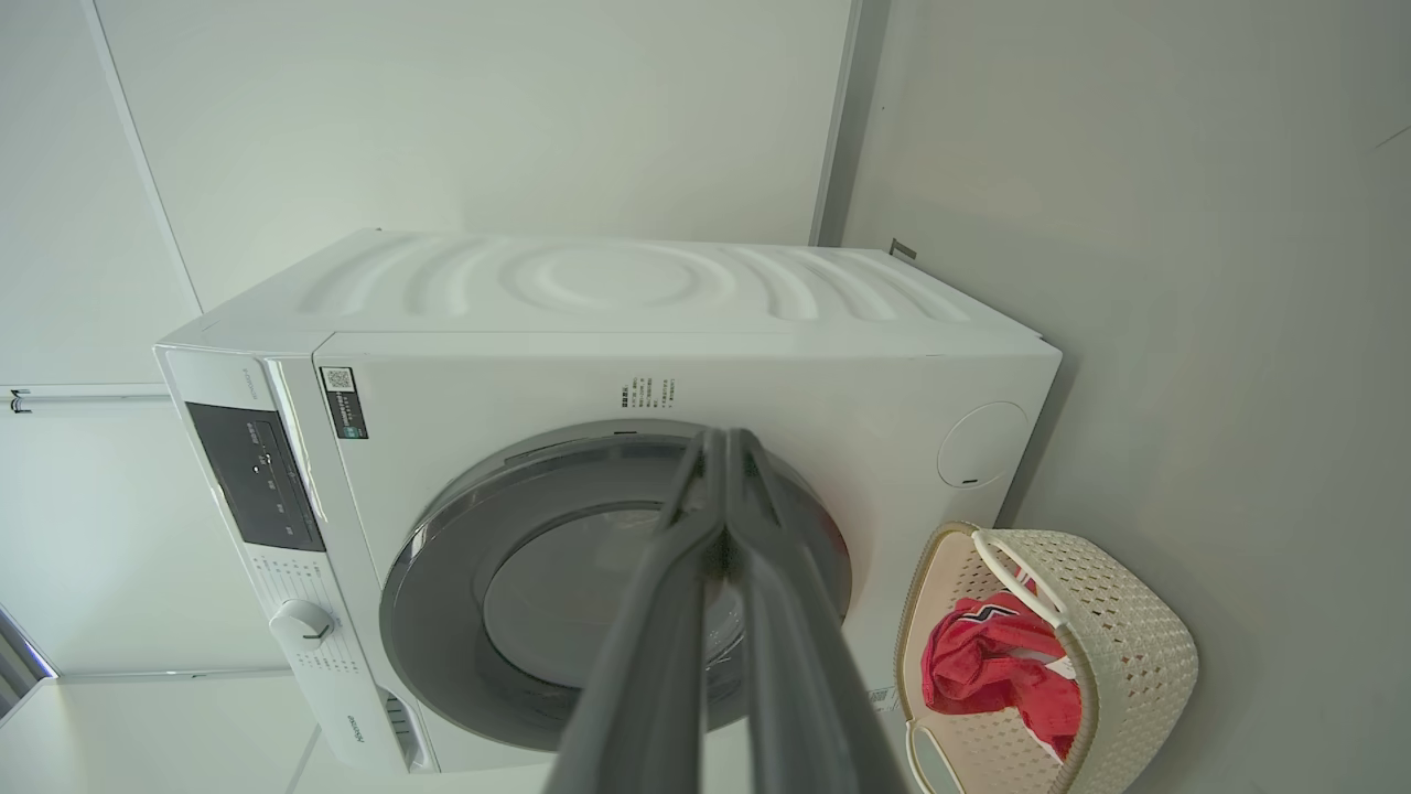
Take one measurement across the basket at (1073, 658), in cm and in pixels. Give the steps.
Actual size ≈ 27.3 cm
Endpoints: (897, 658), (1196, 658)
Size in pixels = 1196 - 897 = 299 px
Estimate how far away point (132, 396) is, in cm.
98.6
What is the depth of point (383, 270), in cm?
58.9
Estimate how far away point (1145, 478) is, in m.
0.49
